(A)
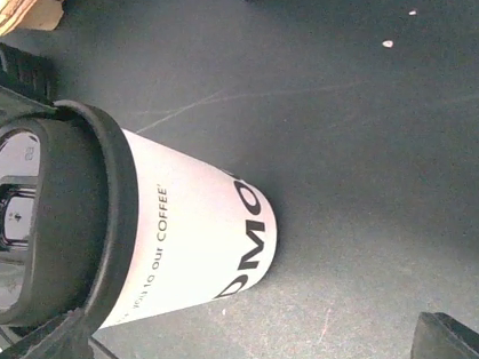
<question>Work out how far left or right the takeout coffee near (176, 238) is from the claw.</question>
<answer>1.0 inches to the left</answer>
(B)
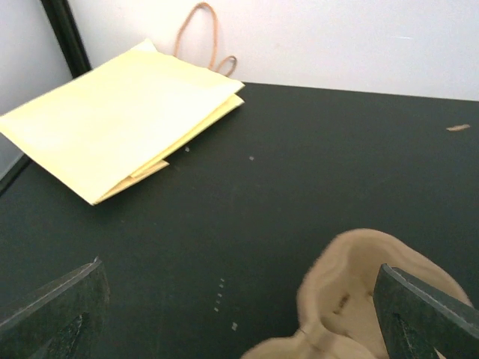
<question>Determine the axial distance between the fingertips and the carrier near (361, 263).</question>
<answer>4.4 inches</answer>
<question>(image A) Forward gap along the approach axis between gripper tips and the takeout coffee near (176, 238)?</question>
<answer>2.3 inches</answer>
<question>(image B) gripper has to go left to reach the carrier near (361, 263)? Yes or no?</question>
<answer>No</answer>
